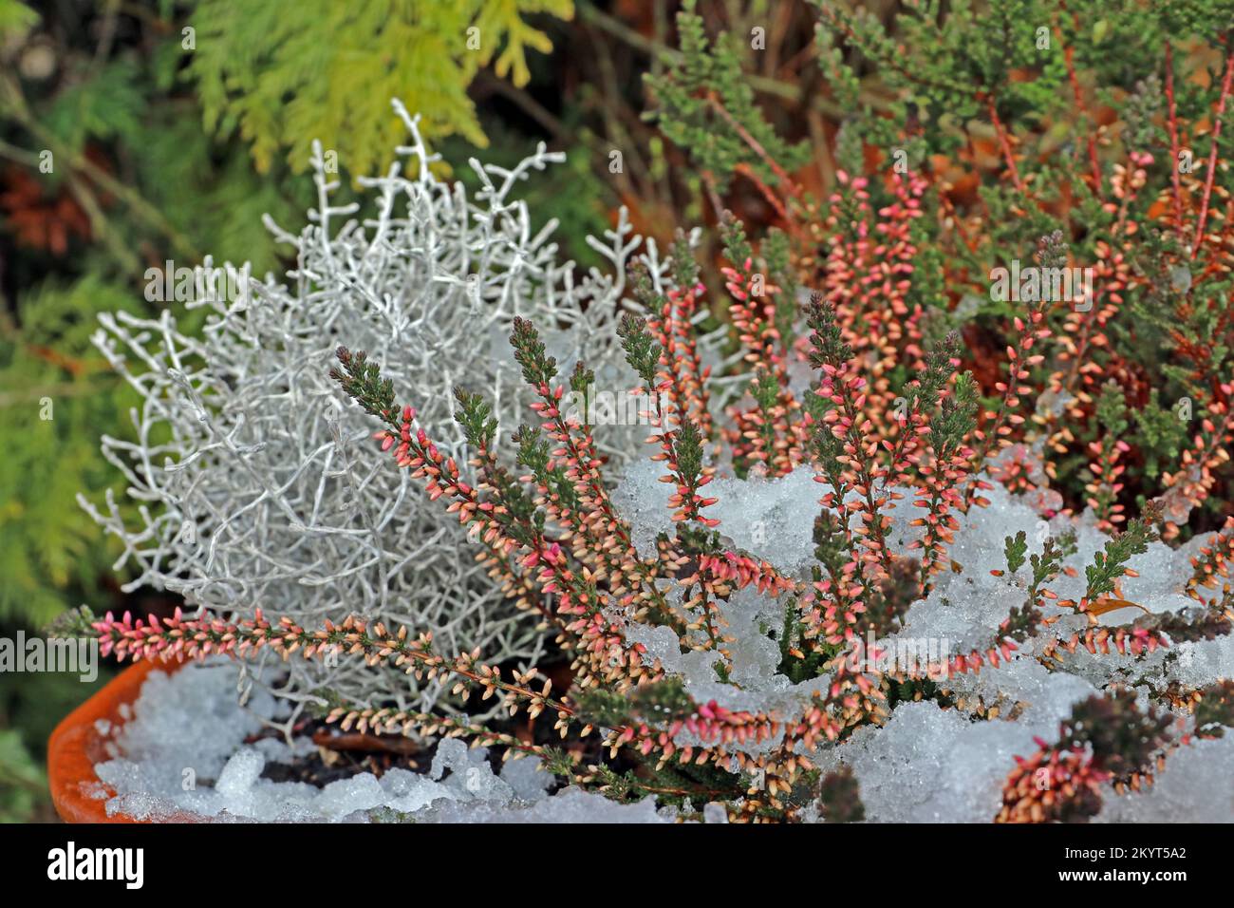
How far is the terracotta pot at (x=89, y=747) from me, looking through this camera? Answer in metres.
0.528m
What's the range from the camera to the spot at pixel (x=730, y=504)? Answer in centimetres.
45.9cm
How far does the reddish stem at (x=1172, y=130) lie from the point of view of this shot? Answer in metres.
0.504m
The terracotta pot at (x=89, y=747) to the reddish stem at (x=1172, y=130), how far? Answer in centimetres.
36.7cm
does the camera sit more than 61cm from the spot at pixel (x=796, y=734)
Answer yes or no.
no
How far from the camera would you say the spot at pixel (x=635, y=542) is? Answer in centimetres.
45.9cm
